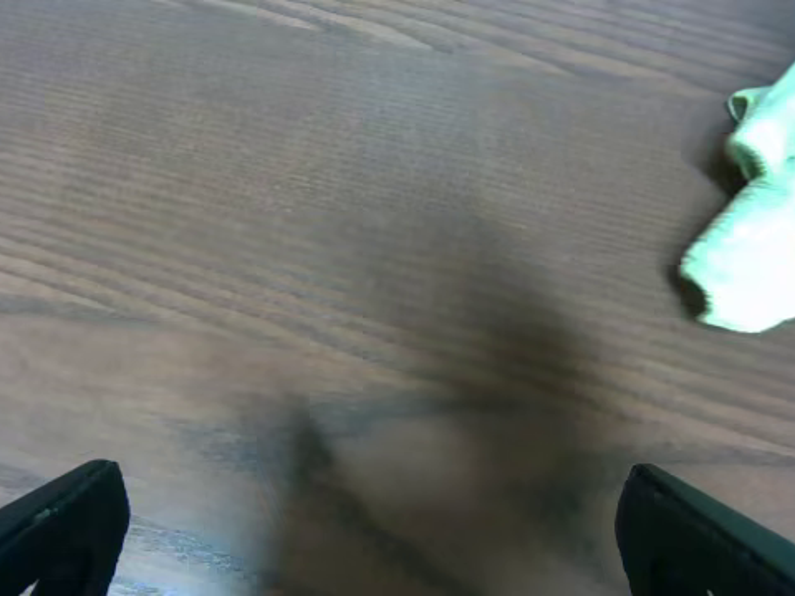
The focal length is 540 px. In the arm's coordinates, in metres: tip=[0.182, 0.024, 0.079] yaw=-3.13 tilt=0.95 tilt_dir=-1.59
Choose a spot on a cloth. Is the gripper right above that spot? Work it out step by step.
Cloth: pixel (787, 259)
Where the gripper would land: (351, 533)
Error right in the image ≈ 0.166 m
Error up in the image ≈ 0.097 m
Image right, in the arm's axes = (cos(yaw), sin(yaw)) = (cos(-3.13), sin(-3.13)) = (-1.000, -0.012)
Image up, in the arm's axes = (-sin(yaw), cos(yaw)) = (0.012, -1.000)
Move = error right × image right + error up × image up = 0.166 × (-1.000, -0.012) + 0.097 × (0.012, -1.000) = (-0.165, -0.099) m
New position = tip + move = (0.182, 0.024) + (-0.165, -0.099) = (0.017, -0.075) m
Length of the move = √((-0.165)² + (-0.099)²) = 0.192 m
Lined up (within 0.02 m)? 0.192 ≥ 0.02, so no
